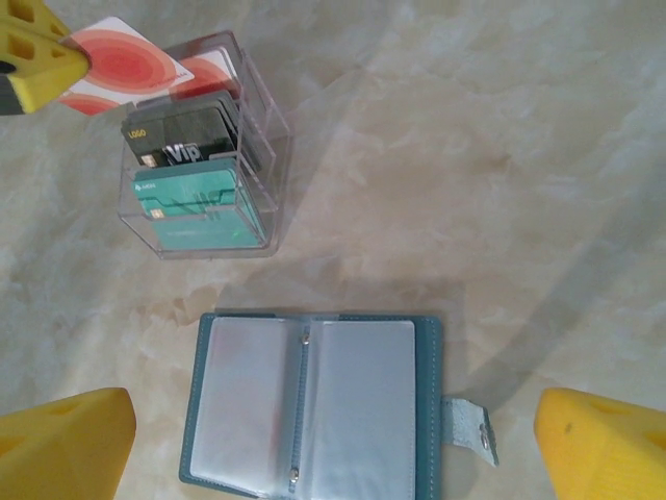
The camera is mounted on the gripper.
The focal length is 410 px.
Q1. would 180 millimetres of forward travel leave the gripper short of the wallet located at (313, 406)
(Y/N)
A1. N.

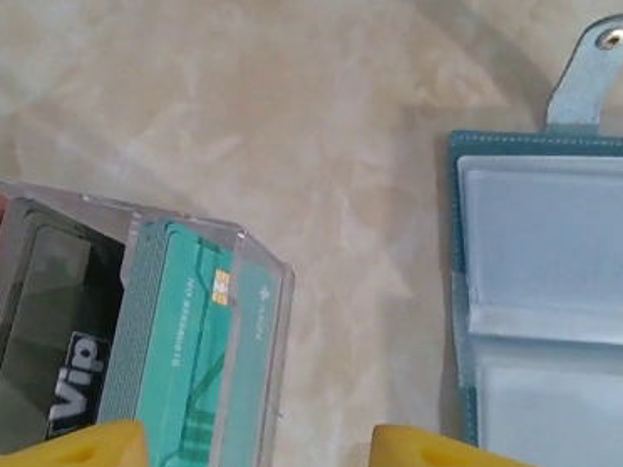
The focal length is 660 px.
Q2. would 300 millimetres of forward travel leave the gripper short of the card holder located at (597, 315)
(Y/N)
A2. N.

